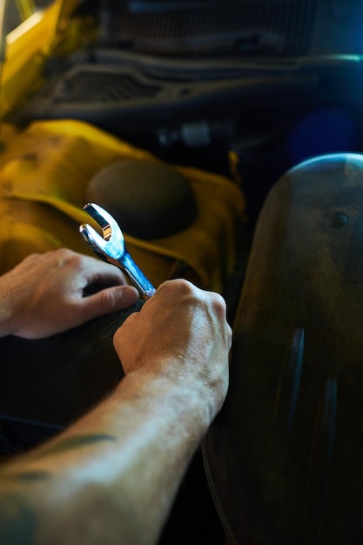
[request] Give me the depth of the grille vent at (103, 87). (in m) No need to be exact.
[reply] about 1.8 m
[request] How far is it from the grille vent at (103, 87) over to the surface at (61, 273)? (in m) No need to be exact.
[reply] about 0.7 m
[request] How far does the surface at (360, 227) sit from the surface at (114, 89)? (in m) No need to be exact.
[reply] about 0.8 m
[request] distance camera the surface at (204, 151)
(in m) No need to be exact.
[reply] about 1.7 m
[request] I want to know how far the surface at (61, 273) is from the camera. (in m) No need to be exact.
[reply] about 1.2 m
[request] The surface at (114, 89) vs the surface at (360, 227): how much deeper into the scene is the first? (in m) No need to be exact.
[reply] about 0.6 m
